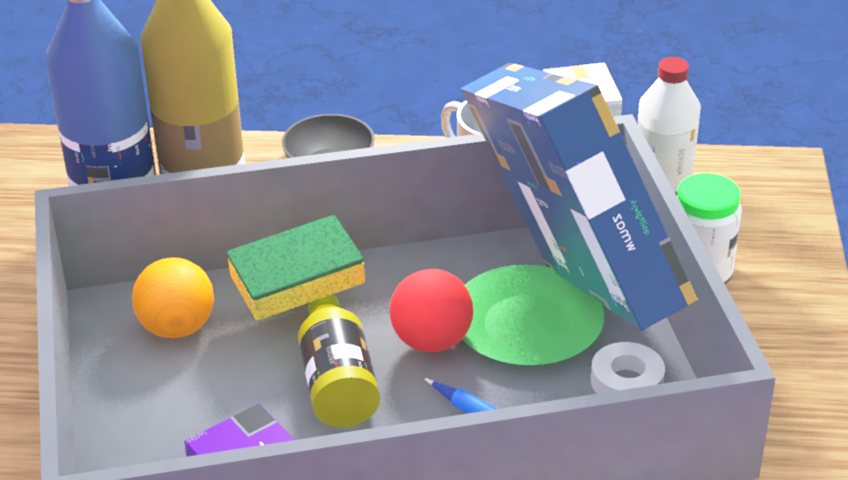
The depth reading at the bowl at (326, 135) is 6.0 feet.
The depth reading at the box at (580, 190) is 4.4 feet.
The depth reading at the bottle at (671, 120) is 5.4 feet.
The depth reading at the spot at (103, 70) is 5.0 feet.
